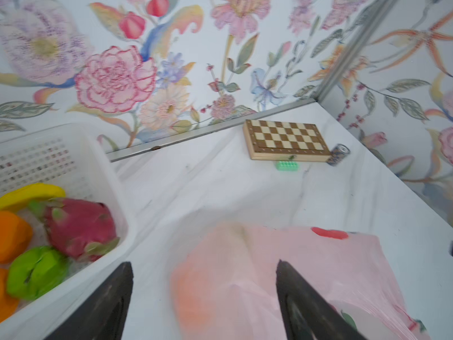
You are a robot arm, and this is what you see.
Does a rightward nudge carry the dragon fruit at 78,221 away from the centre or toward the centre of the image?
toward the centre

The dragon fruit at 78,221 should sit in the middle of the final image. Adding canvas is not allowed, only trimming: which side, right or left?
right

